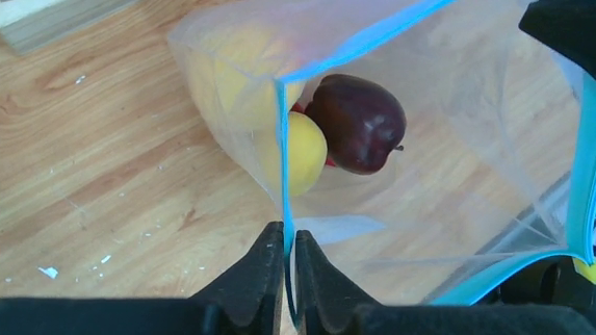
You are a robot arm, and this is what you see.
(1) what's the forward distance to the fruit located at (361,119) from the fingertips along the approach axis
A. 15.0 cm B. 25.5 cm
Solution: A
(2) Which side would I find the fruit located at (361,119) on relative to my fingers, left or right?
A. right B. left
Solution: A
